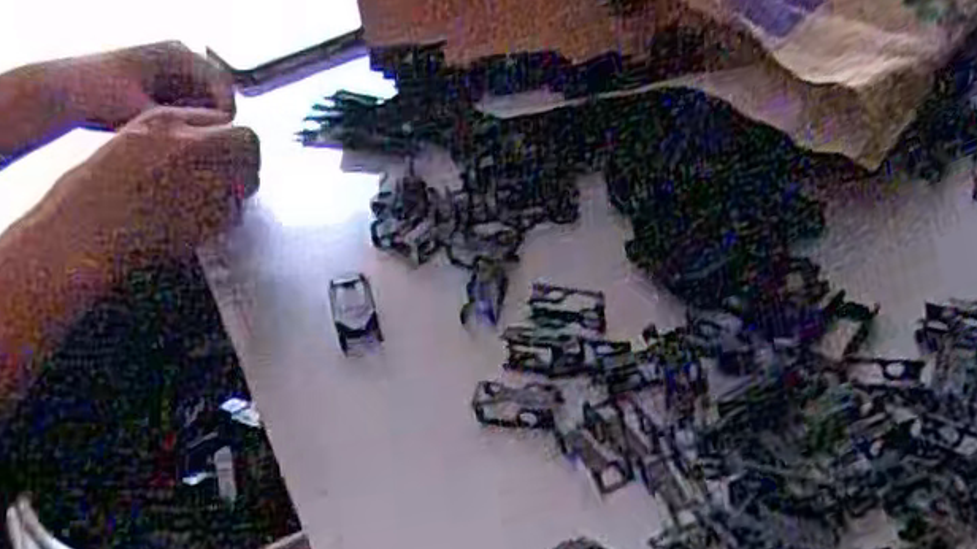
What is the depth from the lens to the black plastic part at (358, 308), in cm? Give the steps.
Opposite edges: (346, 276), (364, 343)
Physical size parallel to the image plane: about 3.6 cm
Apparent size = sqrt((364 - 346)^2 + (343 - 276)^2) = 69 px
Focal length: about 990 px
Depth = focal length * physical size / apparent size = 990 * 3.6 / 69 = 51.7 cm
